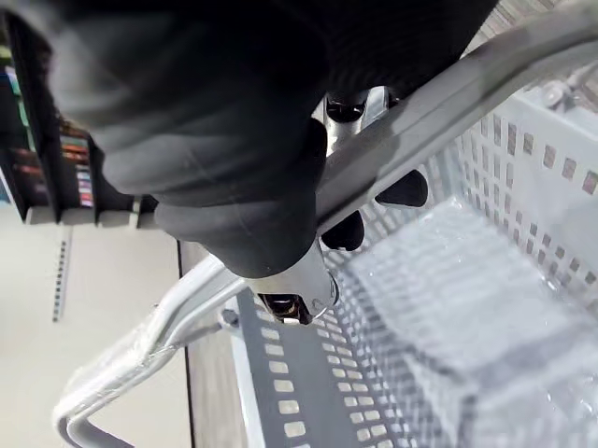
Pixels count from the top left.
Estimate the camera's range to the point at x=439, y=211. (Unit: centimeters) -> 37.4 cm.
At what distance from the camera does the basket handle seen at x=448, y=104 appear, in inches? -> 3.1 in.
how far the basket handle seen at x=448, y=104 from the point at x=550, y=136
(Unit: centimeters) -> 17.7 cm.
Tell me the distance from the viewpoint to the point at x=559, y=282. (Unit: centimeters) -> 27.3 cm.
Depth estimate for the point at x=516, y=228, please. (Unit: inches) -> 11.6 in.
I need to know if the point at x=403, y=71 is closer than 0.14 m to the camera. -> Yes.
